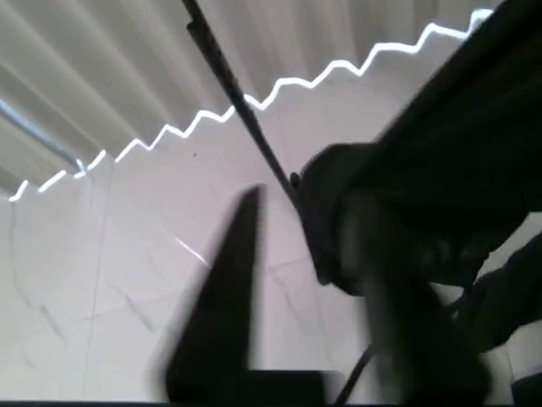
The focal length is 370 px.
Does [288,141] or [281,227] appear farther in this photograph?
[288,141]

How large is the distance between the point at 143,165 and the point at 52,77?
0.44m

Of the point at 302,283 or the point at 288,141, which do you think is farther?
the point at 288,141

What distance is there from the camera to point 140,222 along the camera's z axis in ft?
4.48

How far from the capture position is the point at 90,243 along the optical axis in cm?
138.1

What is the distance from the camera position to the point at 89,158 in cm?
156.1

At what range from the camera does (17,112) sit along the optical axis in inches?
51.50

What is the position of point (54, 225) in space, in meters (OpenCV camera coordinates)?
(-0.883, 0.092, 1.475)

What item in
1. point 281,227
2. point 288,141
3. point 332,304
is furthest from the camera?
point 288,141

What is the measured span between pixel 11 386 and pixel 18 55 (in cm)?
107.4

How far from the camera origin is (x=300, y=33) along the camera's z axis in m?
1.28

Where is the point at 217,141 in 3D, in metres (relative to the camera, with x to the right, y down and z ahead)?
(-0.212, -0.241, 1.449)

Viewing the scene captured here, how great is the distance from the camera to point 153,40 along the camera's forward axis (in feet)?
3.94

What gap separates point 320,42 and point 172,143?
27.47 inches

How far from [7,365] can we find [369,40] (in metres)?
1.72

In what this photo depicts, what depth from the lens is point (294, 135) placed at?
1.36 m

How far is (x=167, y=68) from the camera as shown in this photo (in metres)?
1.30

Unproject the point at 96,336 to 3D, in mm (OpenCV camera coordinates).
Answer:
(-573, 438, 1185)

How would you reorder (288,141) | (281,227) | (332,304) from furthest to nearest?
(288,141) → (281,227) → (332,304)

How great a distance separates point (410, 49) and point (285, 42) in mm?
478

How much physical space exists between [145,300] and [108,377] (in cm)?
24.6

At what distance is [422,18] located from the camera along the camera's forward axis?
1283 millimetres
